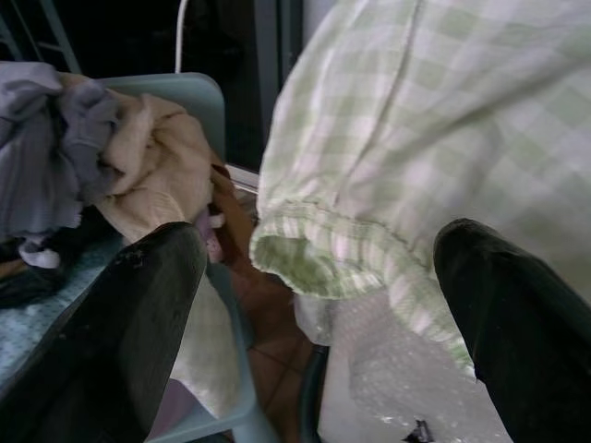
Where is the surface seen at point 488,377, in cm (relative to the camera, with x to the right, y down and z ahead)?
(3.9, 3.2, 7.8)

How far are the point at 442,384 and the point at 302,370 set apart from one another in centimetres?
65.7

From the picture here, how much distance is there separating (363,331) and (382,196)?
0.178m

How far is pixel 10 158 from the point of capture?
10.58 inches

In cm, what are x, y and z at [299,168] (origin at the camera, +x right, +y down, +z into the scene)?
(0.0, -3.1, 21.8)

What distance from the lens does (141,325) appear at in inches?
2.56

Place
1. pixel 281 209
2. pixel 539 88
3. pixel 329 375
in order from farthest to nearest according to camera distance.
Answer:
1. pixel 329 375
2. pixel 281 209
3. pixel 539 88

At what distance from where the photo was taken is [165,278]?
77 millimetres

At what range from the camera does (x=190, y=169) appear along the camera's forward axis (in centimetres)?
38.3

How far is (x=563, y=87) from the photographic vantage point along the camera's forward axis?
0.143m

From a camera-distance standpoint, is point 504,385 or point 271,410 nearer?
point 504,385

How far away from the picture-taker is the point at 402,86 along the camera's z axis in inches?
6.99

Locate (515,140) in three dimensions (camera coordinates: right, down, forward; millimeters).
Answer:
(90, -34, 156)

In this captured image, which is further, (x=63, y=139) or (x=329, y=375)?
(x=329, y=375)

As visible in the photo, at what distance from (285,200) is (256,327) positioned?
2.535ft

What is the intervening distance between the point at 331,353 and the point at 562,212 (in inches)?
12.04

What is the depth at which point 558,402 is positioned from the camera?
5.9 cm

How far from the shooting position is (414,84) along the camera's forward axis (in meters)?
0.174

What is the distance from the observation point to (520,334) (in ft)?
0.220

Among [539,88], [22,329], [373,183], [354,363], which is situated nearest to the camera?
[539,88]

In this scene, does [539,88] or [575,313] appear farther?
[539,88]

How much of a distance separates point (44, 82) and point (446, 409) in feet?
1.379

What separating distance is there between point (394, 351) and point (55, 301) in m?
0.265
